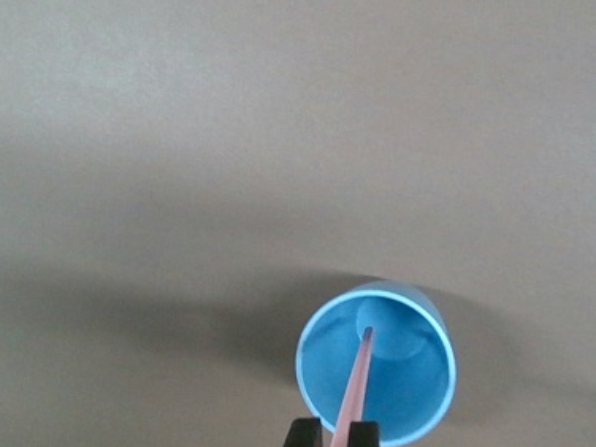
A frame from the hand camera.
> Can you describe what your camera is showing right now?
I'm looking down at a plain greyish surface with a round blue cup on it. A thin pinkish stick runs from between my dark gripper jaws and over the cup's opening. Soft shadows spread across the surface on both sides of the cup.
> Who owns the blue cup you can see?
I can't tell from a photo.
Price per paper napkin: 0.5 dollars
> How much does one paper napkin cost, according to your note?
0.5 dollars.
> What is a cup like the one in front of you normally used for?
Holding drinks.
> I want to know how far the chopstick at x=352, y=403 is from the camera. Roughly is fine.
19cm
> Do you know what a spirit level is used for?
It checks whether a surface is perfectly horizontal or vertical.
